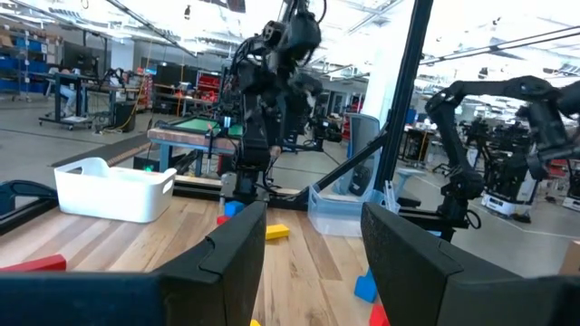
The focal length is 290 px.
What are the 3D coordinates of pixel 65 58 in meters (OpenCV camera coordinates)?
(-3.476, -1.651, 4.455)

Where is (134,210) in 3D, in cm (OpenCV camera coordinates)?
(-29.7, 8.4, 55.0)

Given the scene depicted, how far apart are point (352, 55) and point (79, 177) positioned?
4.394 m

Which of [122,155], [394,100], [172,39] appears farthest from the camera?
[172,39]

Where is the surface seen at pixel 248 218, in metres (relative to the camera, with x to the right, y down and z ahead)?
(-0.013, 0.016, 0.088)

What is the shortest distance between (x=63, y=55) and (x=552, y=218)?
767.1 centimetres

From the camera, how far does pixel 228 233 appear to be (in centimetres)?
7.8

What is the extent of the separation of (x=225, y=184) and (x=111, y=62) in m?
4.971

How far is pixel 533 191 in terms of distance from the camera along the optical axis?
3.800 meters

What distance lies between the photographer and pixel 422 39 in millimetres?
692

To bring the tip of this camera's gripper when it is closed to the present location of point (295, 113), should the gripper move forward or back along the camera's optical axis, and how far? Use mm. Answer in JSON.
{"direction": "forward", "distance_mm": 465}

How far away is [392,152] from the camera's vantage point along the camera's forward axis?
0.763 m

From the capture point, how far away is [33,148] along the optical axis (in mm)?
3454

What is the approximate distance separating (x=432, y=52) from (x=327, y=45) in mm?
1573

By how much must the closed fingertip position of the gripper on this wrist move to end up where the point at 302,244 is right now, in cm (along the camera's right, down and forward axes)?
(1.0, 13.6, 47.1)

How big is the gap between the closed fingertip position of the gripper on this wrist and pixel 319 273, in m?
0.414

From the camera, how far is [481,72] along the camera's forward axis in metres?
4.323

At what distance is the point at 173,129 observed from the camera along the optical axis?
174.8 cm

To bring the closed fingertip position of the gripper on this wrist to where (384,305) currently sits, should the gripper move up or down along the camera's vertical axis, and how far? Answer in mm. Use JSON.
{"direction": "down", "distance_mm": 24}

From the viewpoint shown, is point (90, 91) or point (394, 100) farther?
point (90, 91)

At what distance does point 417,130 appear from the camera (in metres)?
4.476

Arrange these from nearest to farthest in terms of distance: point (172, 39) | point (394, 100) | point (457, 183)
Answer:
point (394, 100) < point (457, 183) < point (172, 39)

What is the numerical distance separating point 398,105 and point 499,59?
4.683 meters

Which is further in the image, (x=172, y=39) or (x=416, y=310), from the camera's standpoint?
(x=172, y=39)

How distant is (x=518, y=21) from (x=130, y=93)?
5578mm

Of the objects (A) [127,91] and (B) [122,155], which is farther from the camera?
(A) [127,91]

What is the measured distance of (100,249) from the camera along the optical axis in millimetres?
450
